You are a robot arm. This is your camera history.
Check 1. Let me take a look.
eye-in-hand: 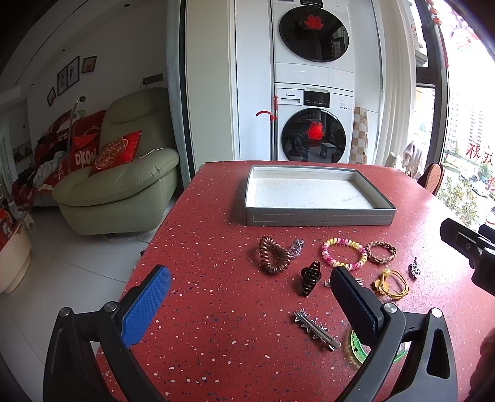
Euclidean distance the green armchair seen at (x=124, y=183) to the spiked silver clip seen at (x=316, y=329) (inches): 40.4
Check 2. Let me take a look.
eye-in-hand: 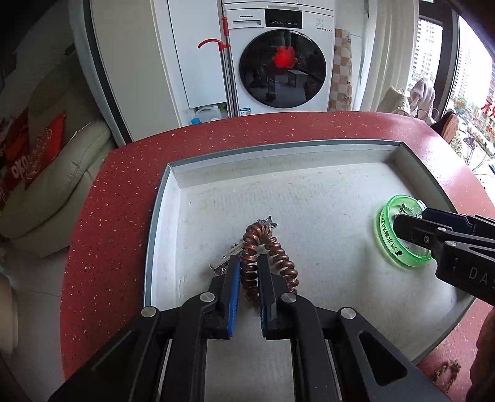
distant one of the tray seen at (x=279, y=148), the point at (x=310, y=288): tray seen at (x=279, y=148)
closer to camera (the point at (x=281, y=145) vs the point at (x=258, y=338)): point at (x=258, y=338)
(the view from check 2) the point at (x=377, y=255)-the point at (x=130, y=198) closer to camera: point at (x=377, y=255)
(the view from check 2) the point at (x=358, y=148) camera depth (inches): 7.4
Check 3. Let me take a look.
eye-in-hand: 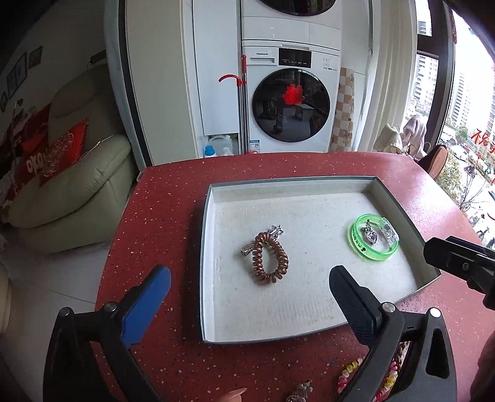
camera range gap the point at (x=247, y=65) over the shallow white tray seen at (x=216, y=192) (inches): 21.3
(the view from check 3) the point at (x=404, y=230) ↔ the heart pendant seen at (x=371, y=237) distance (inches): 2.6
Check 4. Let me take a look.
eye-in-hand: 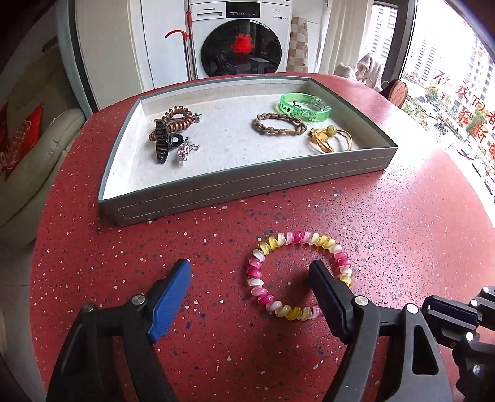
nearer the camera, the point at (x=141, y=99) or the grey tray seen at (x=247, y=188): grey tray seen at (x=247, y=188)
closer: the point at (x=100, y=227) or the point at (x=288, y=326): point at (x=288, y=326)
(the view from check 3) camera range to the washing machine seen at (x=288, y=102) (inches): 39.3
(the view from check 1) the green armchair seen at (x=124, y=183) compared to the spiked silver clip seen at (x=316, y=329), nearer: spiked silver clip
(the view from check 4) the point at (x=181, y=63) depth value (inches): 32.6
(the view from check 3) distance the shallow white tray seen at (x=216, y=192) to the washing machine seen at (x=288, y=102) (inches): 39.1
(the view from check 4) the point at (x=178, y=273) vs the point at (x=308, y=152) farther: point at (x=308, y=152)
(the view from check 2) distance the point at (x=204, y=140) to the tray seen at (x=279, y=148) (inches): 5.2
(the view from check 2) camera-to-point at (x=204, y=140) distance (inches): 10.3
